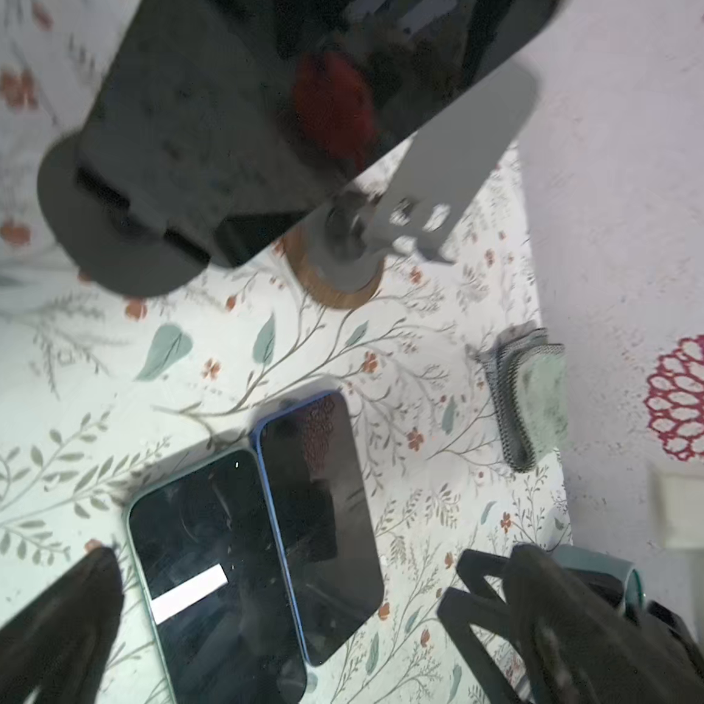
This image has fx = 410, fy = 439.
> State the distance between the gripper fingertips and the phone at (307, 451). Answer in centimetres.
Around 14.5 centimetres.
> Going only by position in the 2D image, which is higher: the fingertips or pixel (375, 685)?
The fingertips.
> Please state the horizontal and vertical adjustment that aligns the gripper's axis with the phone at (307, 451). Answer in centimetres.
Left by 1.1 centimetres, then down by 7.7 centimetres.
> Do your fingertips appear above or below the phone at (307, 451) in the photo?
Below.
